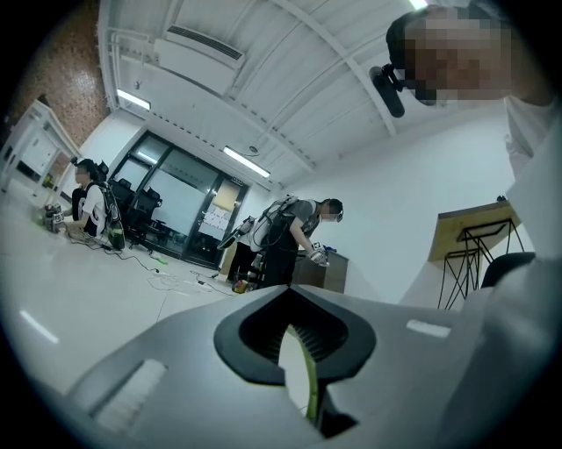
Which one is less deep in the scene, pixel (299, 188) or the desk at pixel (327, 270)? Answer in a sentence.

Checking pixel (299, 188) against the desk at pixel (327, 270), the one with less depth is the desk at pixel (327, 270).

Could you figure out which of pixel (405, 229) and pixel (202, 241) is farther away? Answer in a sentence.

Looking at pixel (405, 229) and pixel (202, 241), the one further back is pixel (202, 241).

I need to know which is nearer the camera, pixel (247, 112) or pixel (187, 122). Answer in a sentence.

Checking pixel (247, 112) against pixel (187, 122), the one with less depth is pixel (247, 112).

